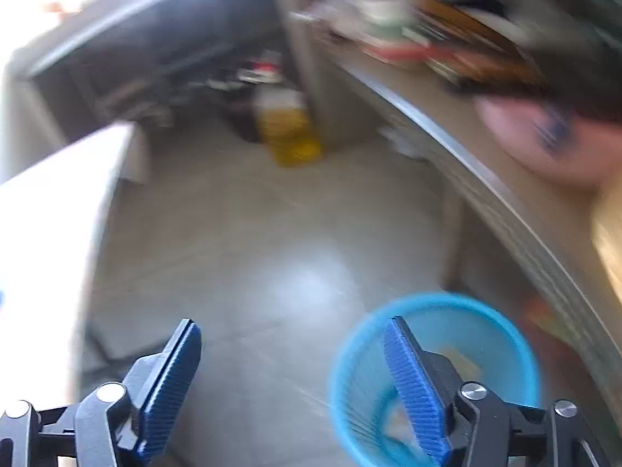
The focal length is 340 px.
Would a robot that picked up the pink bowl near (559, 139) and carried it to the yellow oil jug need to move it farther from the camera or closer to the camera?
A: farther
B: closer
A
The yellow oil jug narrower than 300 mm?
A: No
B: Yes
B
Taking the yellow oil jug as the fixed target, in which direction, right or left, must the pink bowl near (559, 139) travel within the frame?
A: left
B: right
A
